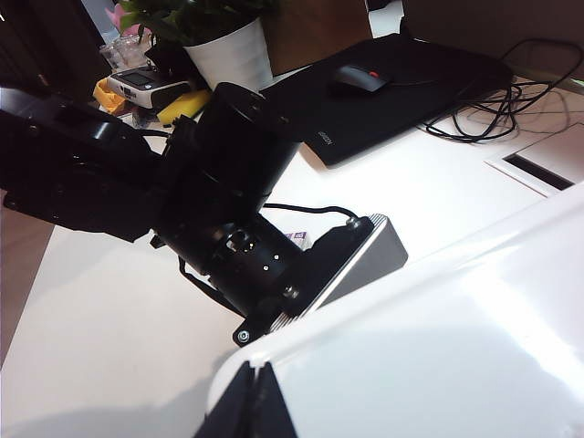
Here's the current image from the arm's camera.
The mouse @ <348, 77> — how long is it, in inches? 3.7
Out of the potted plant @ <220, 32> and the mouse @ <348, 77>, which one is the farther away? potted plant
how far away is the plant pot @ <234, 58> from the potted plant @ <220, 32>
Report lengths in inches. 2.0
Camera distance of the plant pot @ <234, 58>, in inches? 31.2
